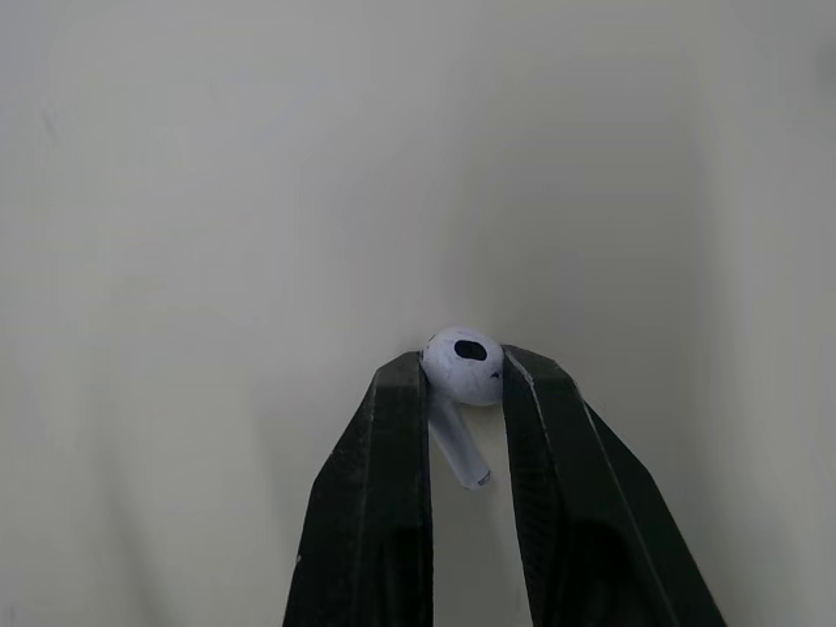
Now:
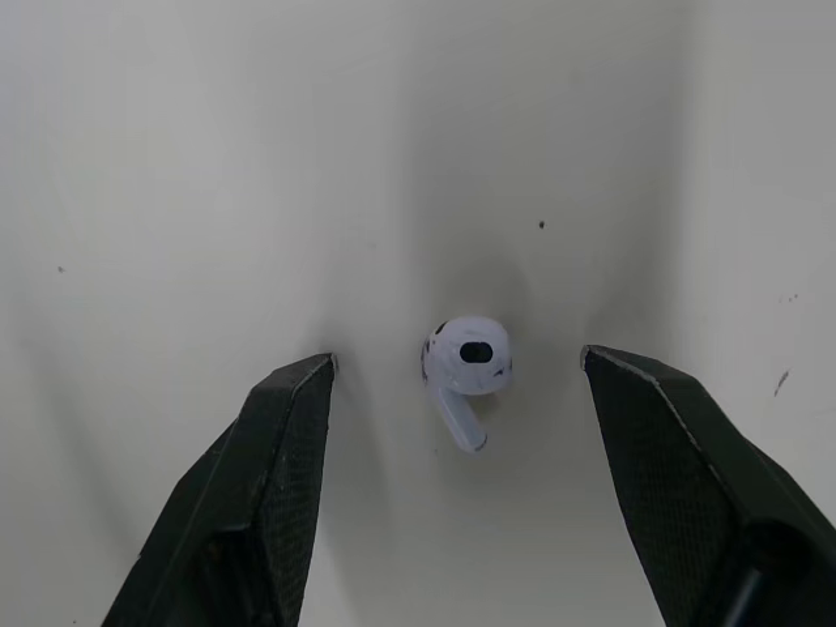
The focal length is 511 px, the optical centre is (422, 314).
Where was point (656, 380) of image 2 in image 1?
on the gripper
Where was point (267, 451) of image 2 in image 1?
on the gripper
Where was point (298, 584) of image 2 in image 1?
on the gripper
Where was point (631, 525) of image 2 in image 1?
on the gripper
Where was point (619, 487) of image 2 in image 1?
on the gripper
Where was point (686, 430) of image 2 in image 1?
on the gripper
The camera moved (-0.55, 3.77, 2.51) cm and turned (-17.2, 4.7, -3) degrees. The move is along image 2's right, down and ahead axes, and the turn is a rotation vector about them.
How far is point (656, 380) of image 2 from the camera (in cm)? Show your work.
Same point in image 1: it moves with the camera, so can't triangulate
Depth ≈ 7.6 cm
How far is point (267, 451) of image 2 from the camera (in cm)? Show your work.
Same point in image 1: it moves with the camera, so can't triangulate
Depth ≈ 6.6 cm
